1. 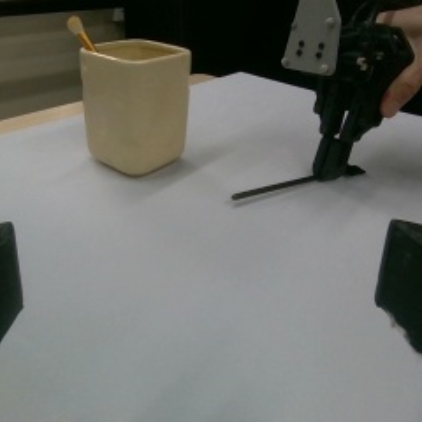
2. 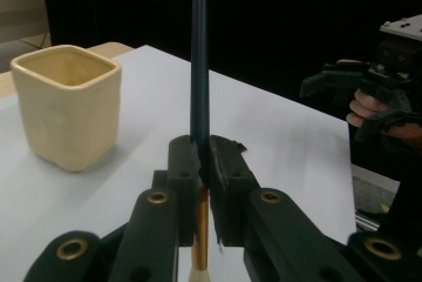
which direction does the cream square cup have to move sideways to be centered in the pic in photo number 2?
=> right
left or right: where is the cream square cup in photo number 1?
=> left
